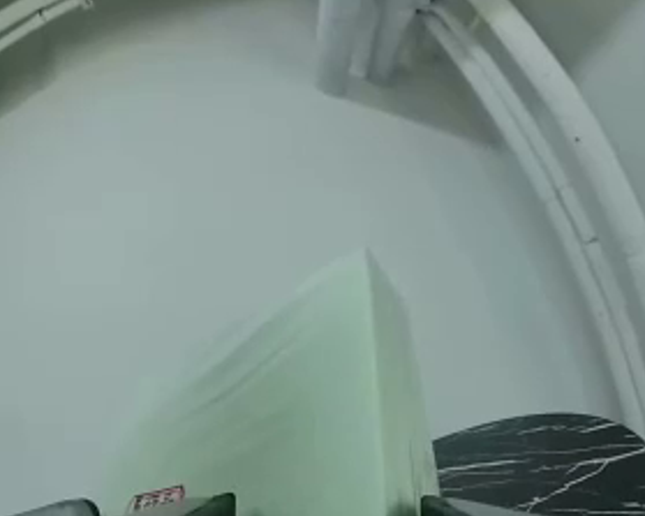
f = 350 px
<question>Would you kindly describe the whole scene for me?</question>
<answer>A large, pale green, block-like object with a sharp corner rises from the bottom of the view, between dark gripper tips at the lower edge. Behind it is a plain, light grey surface, with white pipe-like or rail-like shapes curving along the right and at the top. At the lower right there is a black surface with white, marble-like veins, and a small red-and-white label with markings is at the lower left.</answer>
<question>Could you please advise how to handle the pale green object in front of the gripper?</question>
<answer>Grip its sides gently and evenly.</answer>
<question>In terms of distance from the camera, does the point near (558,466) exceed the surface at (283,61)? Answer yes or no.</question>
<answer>no</answer>
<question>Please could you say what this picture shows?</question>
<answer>It shows a close view of a pale green, block-like object near a gripper's tips, with a light grey surface behind it and a black, white-veined surface to one side.</answer>
